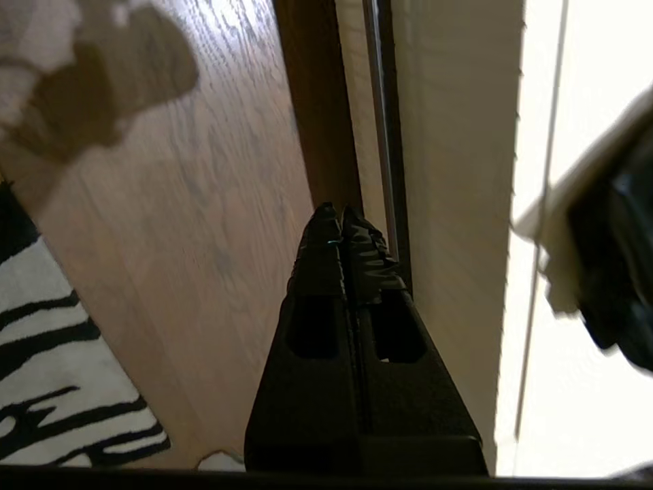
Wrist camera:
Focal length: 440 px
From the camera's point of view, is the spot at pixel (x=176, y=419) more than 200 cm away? no
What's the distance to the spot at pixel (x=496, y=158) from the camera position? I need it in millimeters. I'd say 245 mm.
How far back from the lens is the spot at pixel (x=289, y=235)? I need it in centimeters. It's 71.5 cm away.
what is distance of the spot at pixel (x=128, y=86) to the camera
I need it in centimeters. That's 54.3 cm.
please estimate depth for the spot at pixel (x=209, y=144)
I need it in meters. Roughly 0.608 m from the viewpoint.
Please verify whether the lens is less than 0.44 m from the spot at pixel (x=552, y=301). yes
